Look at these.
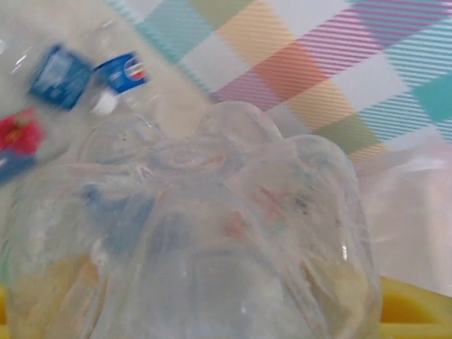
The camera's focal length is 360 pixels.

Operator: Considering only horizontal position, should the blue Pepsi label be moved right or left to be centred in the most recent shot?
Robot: right
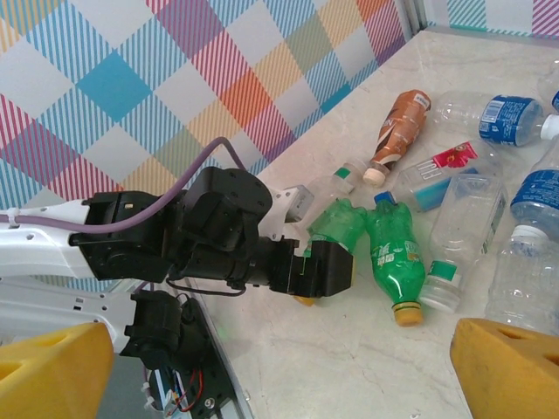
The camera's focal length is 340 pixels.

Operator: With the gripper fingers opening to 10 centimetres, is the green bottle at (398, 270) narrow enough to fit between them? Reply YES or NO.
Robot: YES.
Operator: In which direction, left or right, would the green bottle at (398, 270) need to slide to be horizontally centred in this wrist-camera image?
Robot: left
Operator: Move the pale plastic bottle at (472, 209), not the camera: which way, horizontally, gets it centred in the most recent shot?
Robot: left
